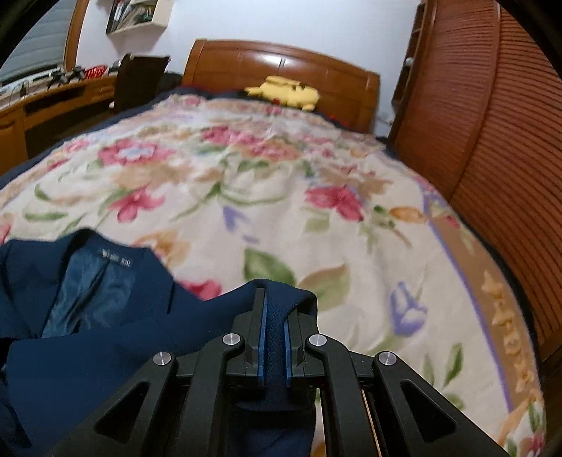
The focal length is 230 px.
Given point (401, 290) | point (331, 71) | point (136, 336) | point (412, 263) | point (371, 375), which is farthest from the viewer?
point (331, 71)

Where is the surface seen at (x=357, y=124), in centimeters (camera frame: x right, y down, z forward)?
(54.9, -74.8, 144.1)

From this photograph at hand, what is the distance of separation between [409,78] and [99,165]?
5.058 ft

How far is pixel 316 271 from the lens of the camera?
10.73 inches

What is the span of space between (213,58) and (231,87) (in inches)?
11.75

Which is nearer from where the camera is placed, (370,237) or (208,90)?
(370,237)

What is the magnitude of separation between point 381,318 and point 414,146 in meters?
1.105

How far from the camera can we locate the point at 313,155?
0.667 metres

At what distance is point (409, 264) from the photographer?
0.332 m

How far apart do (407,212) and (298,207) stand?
0.264 meters

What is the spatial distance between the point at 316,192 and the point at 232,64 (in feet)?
4.649

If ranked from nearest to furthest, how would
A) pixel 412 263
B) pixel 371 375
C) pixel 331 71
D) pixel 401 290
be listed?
pixel 371 375, pixel 401 290, pixel 412 263, pixel 331 71

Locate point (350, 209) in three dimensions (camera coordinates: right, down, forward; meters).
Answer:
(0.132, -0.037, 0.420)

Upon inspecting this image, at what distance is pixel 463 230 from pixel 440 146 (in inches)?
23.91

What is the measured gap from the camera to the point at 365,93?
1347 millimetres

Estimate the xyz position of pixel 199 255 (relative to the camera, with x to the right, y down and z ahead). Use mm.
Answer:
(-98, 31, 257)

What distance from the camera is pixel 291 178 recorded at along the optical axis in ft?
1.571

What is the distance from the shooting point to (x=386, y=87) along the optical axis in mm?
1345

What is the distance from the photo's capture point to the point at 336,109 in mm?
1391

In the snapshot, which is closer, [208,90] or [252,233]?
[252,233]

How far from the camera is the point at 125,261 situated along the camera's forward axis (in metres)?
0.198

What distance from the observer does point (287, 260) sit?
281 millimetres

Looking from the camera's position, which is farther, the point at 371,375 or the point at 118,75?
the point at 118,75
